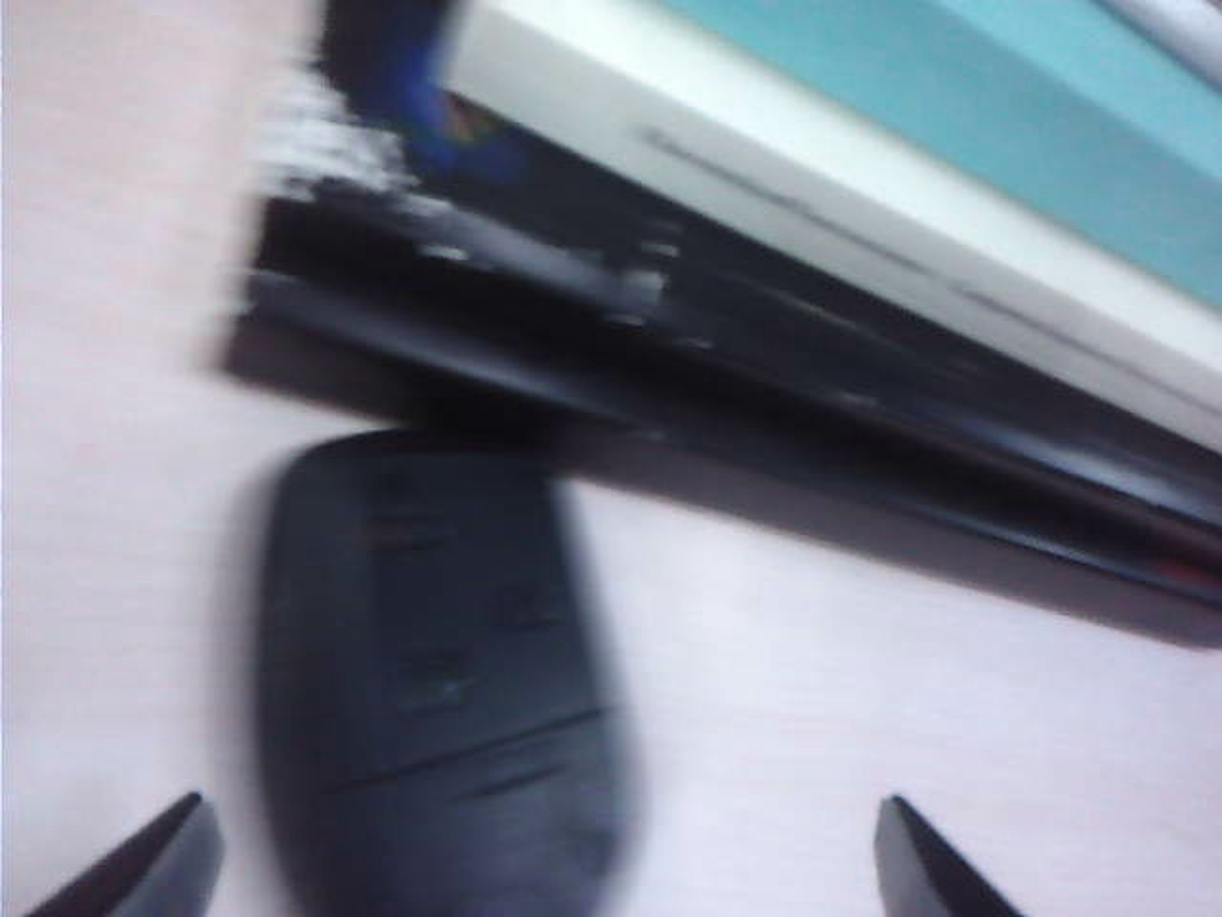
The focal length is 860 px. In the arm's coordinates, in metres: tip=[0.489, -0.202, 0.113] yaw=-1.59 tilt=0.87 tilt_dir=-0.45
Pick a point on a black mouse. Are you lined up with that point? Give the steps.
Black mouse: pixel (443, 782)
Going straight down, the gripper lands at: (453, 779)
Gap right in the image ≈ -0.001 m
Gap up in the image ≈ 0.000 m
Image right, in the arm's axes = (cos(yaw), sin(yaw)) = (cos(-1.59), sin(-1.59)) = (-0.019, -1.000)
Image up, in the arm's axes = (-sin(yaw), cos(yaw)) = (1.000, -0.019)
Move = gap right × image right + gap up × image up = -0.001 × (-0.019, -1.000) + 0.000 × (1.000, -0.019) = (0.000, 0.001) m
Target = tip + move = (0.489, -0.202) + (0.000, 0.001) = (0.489, -0.201) m
Length of the move = √(0.000² + 0.001²) = 0.001 m
Lined up (within 0.02 m)? 0.001 < 0.02, so yes
